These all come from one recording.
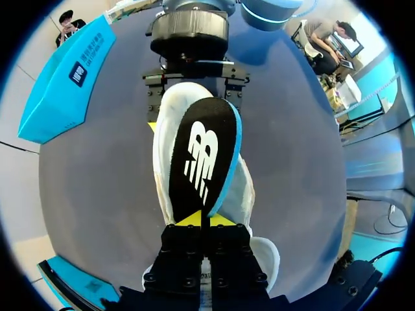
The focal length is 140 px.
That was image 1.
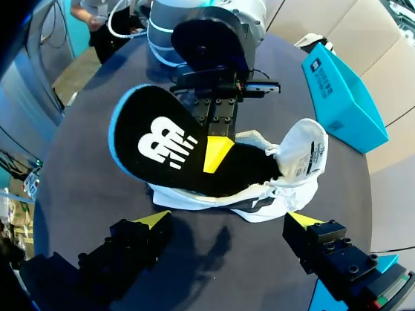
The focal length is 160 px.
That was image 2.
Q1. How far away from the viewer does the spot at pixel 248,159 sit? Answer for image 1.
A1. 21.8 cm.

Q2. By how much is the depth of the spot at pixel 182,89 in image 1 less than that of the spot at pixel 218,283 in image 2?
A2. 7.7 cm.

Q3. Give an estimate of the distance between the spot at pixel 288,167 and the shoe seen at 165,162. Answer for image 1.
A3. 21.1 cm.

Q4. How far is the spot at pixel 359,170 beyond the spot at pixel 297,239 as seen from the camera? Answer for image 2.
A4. 27.2 cm.

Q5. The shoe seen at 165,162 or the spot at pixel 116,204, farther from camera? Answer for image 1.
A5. The spot at pixel 116,204.

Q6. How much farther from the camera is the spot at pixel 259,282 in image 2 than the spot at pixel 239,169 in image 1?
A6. 7.9 cm.

